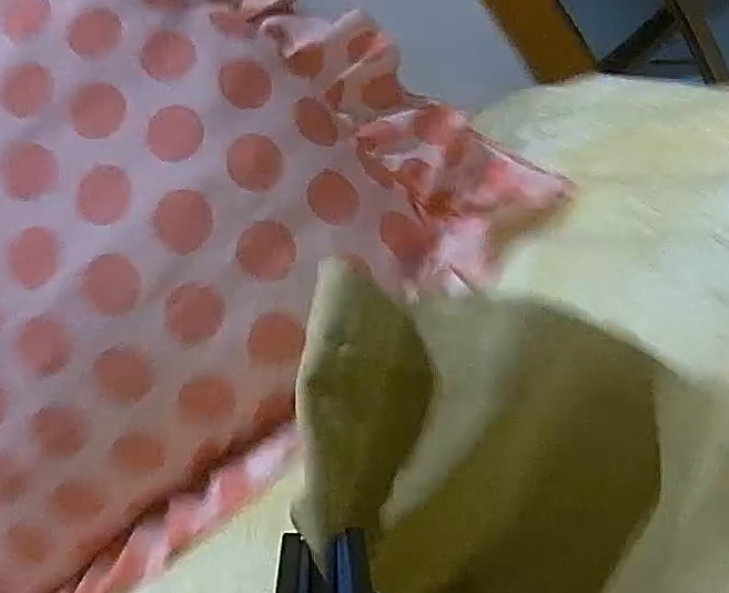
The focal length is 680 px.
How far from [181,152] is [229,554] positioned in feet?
0.56

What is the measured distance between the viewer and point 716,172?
245 mm

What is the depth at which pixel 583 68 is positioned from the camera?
554 mm

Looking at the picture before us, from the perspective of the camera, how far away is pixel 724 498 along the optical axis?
14.8 centimetres

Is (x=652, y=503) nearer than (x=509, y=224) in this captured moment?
Yes

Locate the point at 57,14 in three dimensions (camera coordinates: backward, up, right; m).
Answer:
(-0.271, 0.133, -0.136)

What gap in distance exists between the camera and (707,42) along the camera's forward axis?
1116mm

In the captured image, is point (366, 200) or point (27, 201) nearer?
point (27, 201)

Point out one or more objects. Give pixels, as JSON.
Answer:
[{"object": "pants", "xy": [364, 401]}]

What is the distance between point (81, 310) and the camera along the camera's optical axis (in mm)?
268

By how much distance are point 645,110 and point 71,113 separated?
0.27 metres

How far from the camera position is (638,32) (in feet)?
4.18

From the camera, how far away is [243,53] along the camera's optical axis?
0.965ft

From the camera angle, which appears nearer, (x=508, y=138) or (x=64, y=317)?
(x=64, y=317)

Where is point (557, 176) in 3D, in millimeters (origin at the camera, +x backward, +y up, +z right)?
(-308, 57, 90)

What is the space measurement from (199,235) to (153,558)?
0.15m

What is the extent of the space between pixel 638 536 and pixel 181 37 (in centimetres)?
26.6

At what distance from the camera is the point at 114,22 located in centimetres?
27.7
